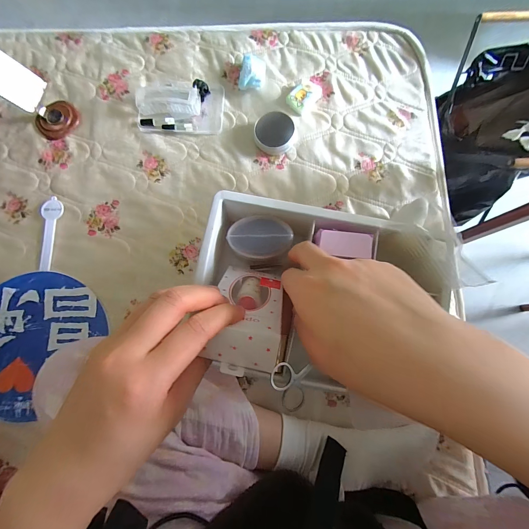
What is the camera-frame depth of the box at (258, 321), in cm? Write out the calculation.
Edges: (260, 272), (236, 367)
Physical span across the view ~ 8.6 cm
Span in pixels = sqrt((260 - 236)**2 + (367 - 272)**2) = 98 px
Focal length ~ 280 px
Depth = focal length * physical span / span in pixels = 280 * 8.6 / 98 = 24.6 cm
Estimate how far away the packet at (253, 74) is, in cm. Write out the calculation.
Edges: (251, 54), (251, 89)
Physical span across the view ~ 7.5 cm
Span in pixels = 89 - 54 = 35 px
Depth = focal length * physical span / span in pixels = 280 * 7.5 / 35 = 60.0 cm
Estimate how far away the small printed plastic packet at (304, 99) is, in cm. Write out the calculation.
Edges: (314, 83), (292, 110)
Physical span across the view ~ 7.3 cm
Span in pixels = sqrt((314 - 292)**2 + (110 - 83)**2) = 35 px
Depth = focal length * physical span / span in pixels = 280 * 7.3 / 35 = 58.4 cm
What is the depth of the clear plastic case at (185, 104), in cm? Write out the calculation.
Edges: (135, 105), (224, 109)
Physical span across the view ~ 18.2 cm
Span in pixels = sqrt((224 - 135)**2 + (109 - 105)**2) = 89 px
Depth = focal length * physical span / span in pixels = 280 * 18.2 / 89 = 57.3 cm
